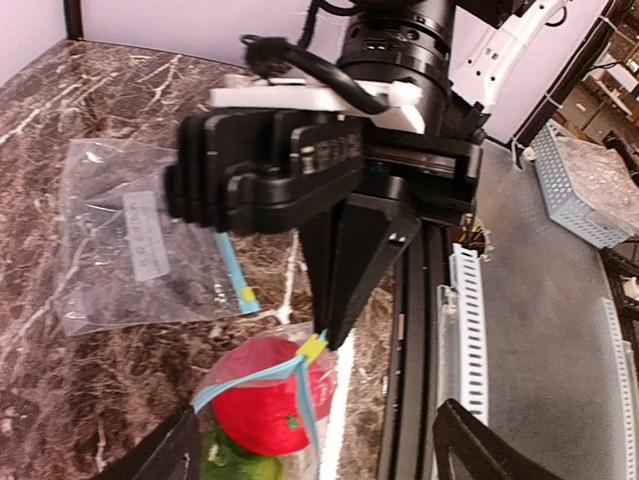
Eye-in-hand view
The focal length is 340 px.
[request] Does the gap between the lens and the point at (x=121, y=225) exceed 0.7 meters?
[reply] no
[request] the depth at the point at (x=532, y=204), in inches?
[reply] 22 inches
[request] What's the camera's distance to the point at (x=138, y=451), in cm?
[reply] 6 centimeters
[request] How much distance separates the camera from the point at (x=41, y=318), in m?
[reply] 0.25 meters
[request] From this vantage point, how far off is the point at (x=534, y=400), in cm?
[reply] 33 centimeters
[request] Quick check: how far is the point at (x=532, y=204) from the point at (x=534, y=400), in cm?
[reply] 37 centimeters
